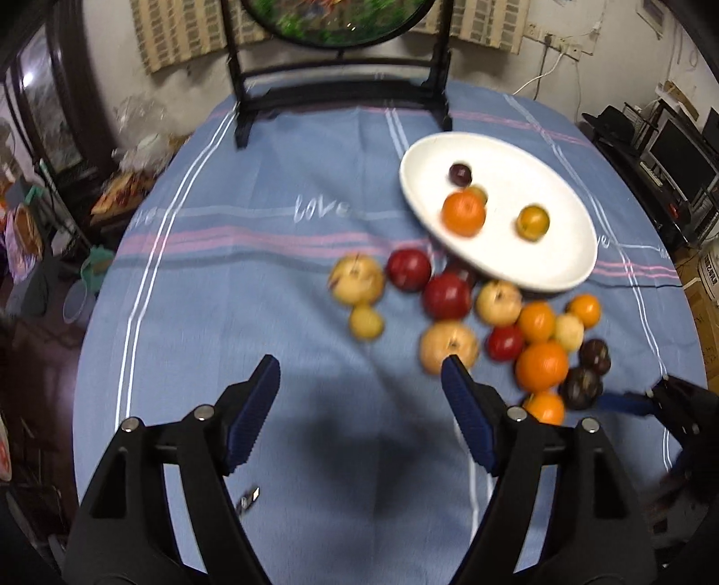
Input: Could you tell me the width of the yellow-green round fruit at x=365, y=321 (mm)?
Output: Close to 27 mm.
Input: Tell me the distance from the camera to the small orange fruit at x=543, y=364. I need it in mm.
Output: It's 167 mm away.
